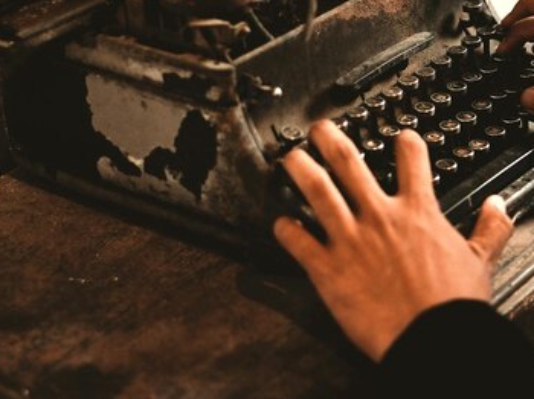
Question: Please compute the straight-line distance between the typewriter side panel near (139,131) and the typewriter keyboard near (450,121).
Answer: Approximately 0.233 meters

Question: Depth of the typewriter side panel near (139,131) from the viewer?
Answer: Approximately 1.164 meters

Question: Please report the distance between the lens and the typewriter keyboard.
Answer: Approximately 1.212 meters

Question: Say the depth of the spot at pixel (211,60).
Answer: Approximately 1.117 meters

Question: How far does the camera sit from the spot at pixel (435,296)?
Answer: Approximately 1.020 meters

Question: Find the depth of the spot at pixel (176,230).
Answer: Approximately 1.184 meters

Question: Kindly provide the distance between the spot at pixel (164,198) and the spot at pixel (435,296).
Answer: Approximately 0.263 meters

